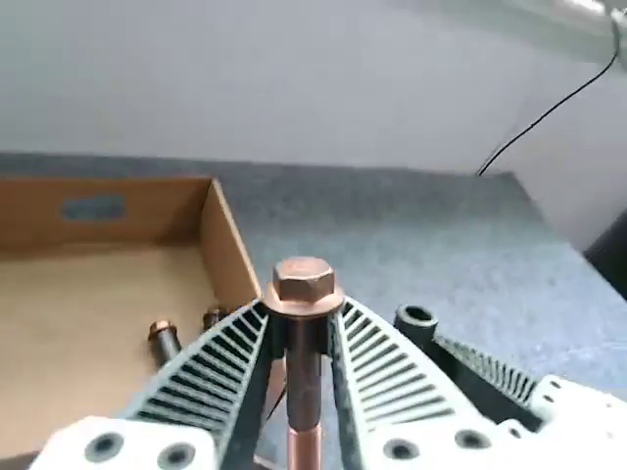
Check whether the distance from the camera to the bolt at (305, 288) is below 3 inches.
(a) No
(b) Yes
a

Tell me if the surface at (131, 84) is nearer to the camera than 8.7 inches.
(a) No
(b) Yes
a

When you look at this photo, can you tell me which of the two, the surface at (418, 69) or the surface at (525, 251), is positioned farther away from the camera that took it?
(a) the surface at (418, 69)
(b) the surface at (525, 251)
b

Looking at this photo, what's the depth of the surface at (609, 195)?
(a) 36.1 inches
(b) 7.6 inches
(c) 12.8 inches
(d) 21.5 inches
a

